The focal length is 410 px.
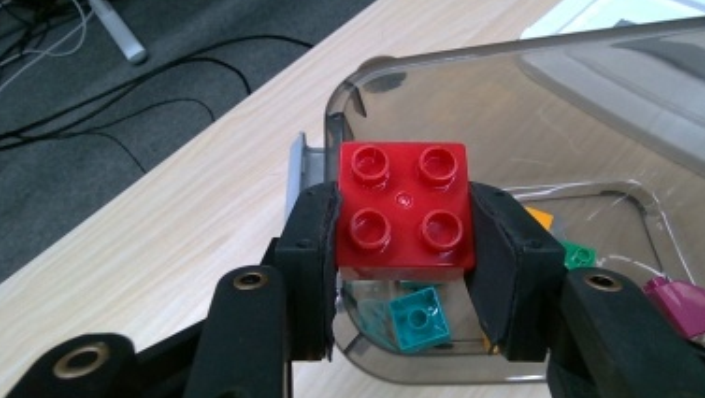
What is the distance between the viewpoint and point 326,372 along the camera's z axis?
0.897ft

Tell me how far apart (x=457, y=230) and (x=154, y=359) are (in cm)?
6.6

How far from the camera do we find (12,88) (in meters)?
1.538

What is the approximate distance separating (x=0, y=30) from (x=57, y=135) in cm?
76.6

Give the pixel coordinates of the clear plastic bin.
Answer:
(532,92)

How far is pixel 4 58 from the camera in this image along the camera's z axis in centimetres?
163.8

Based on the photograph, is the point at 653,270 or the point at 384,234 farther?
the point at 653,270

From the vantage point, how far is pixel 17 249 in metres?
1.175

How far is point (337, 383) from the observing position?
0.882 feet

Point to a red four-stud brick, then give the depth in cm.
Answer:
[402,204], 9.9 cm

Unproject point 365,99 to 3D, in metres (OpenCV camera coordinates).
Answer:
(0.007, -0.056, 0.227)

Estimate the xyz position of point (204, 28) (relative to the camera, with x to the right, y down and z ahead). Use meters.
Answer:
(-0.547, -0.632, 1.514)

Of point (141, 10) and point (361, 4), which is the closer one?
point (361, 4)

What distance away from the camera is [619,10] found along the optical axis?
373mm

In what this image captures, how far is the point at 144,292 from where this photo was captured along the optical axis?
32.8cm

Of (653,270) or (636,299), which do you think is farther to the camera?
(653,270)

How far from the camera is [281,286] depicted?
2.73 inches

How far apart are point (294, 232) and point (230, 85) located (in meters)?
1.380

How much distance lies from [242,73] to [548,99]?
1274mm
